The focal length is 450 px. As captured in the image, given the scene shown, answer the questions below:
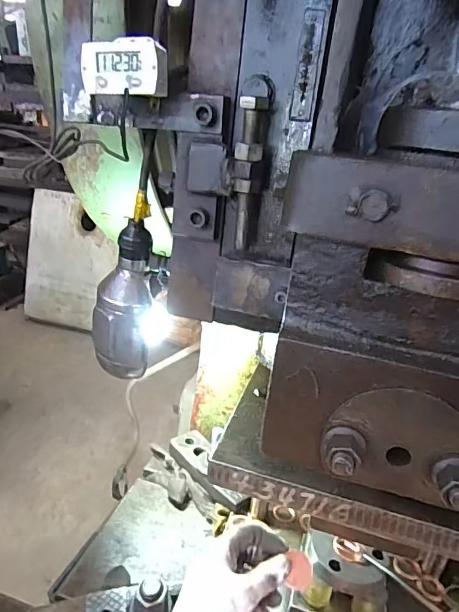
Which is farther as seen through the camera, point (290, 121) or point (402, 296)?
point (290, 121)

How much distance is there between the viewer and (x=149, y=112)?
0.410 metres

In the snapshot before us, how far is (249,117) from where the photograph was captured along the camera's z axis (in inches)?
14.64

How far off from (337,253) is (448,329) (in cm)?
9.3

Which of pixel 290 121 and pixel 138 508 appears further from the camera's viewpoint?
pixel 138 508

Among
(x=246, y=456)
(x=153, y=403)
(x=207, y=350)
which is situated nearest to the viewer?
(x=246, y=456)

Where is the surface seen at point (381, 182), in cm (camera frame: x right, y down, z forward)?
(9.5, -7.7, 28.4)

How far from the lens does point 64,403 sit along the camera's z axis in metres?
2.242

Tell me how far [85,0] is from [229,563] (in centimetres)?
51.2

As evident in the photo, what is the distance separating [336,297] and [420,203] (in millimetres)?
87

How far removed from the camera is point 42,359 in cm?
250.6

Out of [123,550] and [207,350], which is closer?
[123,550]

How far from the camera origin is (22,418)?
216.3 cm

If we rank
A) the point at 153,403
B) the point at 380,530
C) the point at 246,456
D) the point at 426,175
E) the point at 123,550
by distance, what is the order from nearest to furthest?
the point at 426,175
the point at 380,530
the point at 246,456
the point at 123,550
the point at 153,403

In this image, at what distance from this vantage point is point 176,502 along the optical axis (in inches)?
25.88

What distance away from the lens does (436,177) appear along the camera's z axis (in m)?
0.277

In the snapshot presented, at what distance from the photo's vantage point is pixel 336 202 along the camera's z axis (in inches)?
11.77

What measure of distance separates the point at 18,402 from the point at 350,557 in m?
2.130

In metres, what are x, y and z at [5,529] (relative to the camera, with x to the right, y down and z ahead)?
(-0.795, 0.793, 1.612)

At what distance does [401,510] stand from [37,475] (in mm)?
1834

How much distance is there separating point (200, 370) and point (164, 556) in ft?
0.885

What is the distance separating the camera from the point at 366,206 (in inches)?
11.30

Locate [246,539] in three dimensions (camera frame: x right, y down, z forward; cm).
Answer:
(1.6, 21.4, 41.6)
